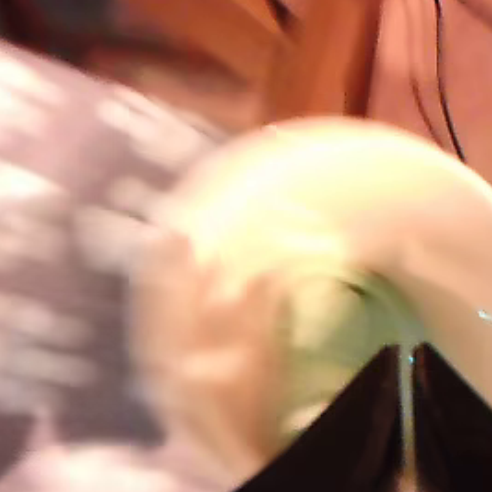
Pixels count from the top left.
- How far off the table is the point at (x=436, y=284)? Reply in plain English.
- Measured up from the table, the point at (x=436, y=284) is at 4.5 cm.
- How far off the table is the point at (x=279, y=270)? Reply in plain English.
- The point at (x=279, y=270) is 5.2 cm above the table.
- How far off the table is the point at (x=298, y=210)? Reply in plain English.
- Relative to the table, the height of the point at (x=298, y=210) is 6.4 cm.
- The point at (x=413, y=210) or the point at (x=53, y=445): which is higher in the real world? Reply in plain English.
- The one that's higher is the point at (x=413, y=210).
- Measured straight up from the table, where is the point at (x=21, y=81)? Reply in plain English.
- Relative to the table, the height of the point at (x=21, y=81) is 0.0 cm.
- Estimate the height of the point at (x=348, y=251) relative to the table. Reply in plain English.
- Relative to the table, the height of the point at (x=348, y=251) is 4.3 cm.
